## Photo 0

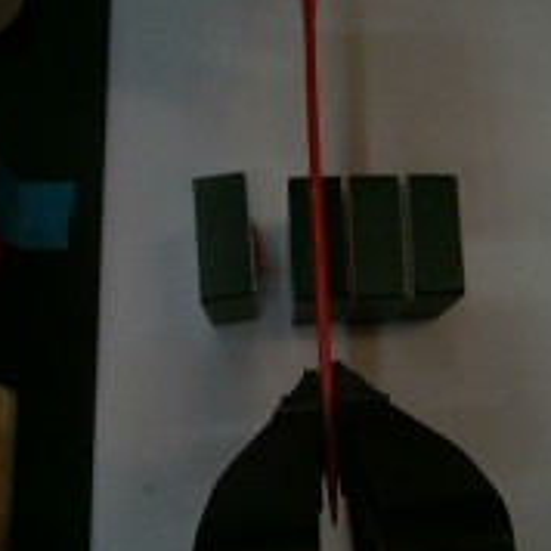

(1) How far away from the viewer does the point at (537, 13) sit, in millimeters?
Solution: About 213mm.
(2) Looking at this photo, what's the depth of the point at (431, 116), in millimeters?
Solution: Approximately 204mm.
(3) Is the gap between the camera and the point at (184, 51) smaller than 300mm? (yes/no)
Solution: Yes.
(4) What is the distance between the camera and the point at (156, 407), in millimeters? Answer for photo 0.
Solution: 182mm or so.
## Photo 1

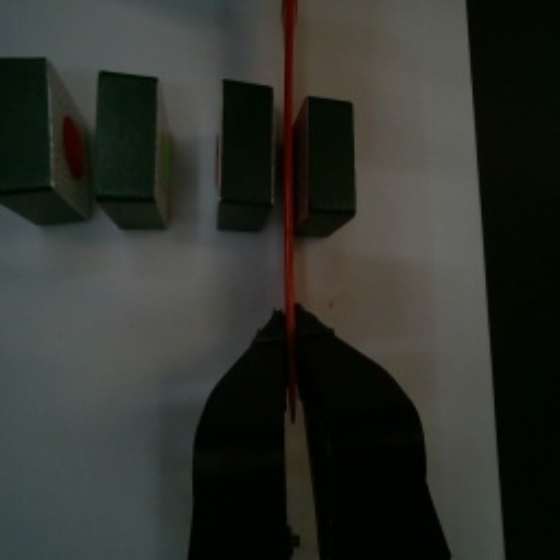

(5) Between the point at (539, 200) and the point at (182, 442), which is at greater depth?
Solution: It would be the point at (539, 200).
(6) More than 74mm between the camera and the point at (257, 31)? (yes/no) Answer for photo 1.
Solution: Yes.
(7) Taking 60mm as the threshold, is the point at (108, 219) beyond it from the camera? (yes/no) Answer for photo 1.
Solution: Yes.
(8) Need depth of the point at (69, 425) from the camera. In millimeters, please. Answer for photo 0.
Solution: That's 182mm.
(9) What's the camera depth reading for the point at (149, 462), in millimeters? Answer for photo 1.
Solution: Roughly 129mm.
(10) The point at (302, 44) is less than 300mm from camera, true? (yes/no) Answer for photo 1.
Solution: Yes.
